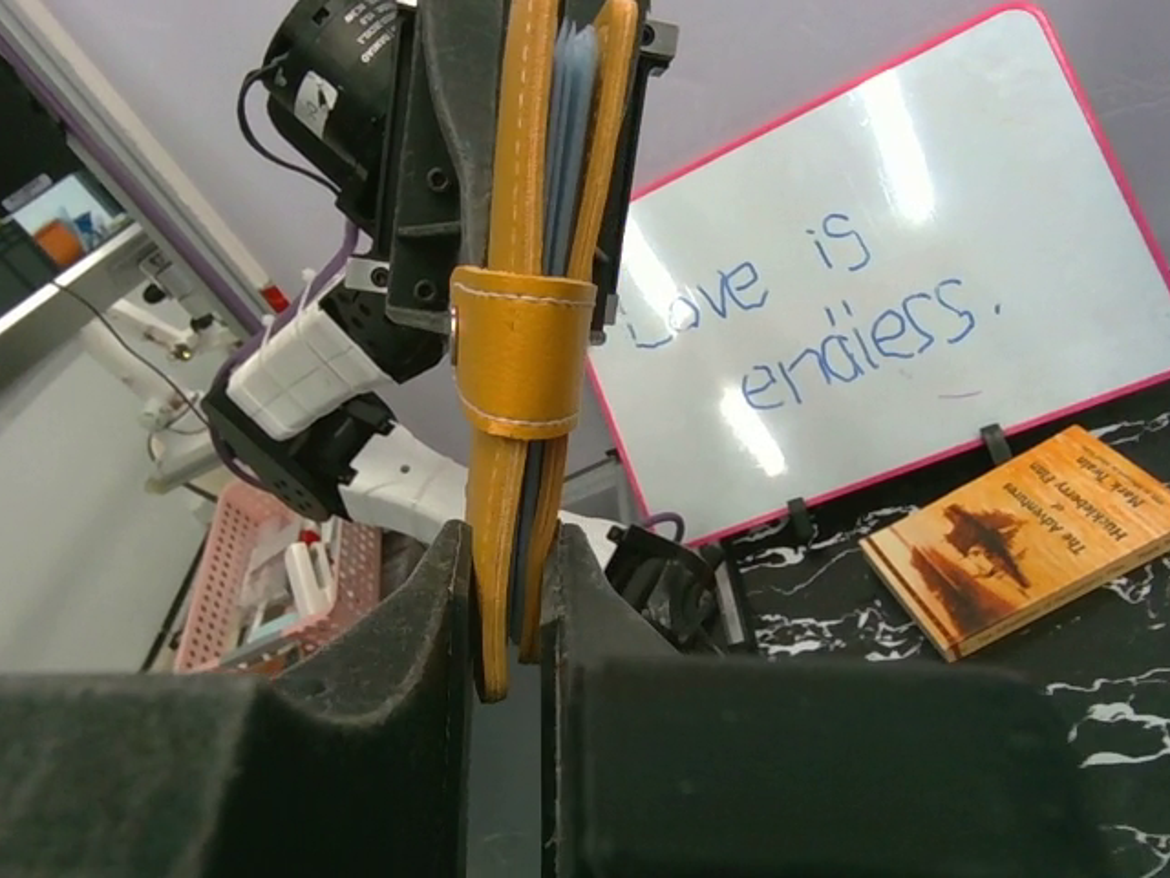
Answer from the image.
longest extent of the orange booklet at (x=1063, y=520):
0.177 m
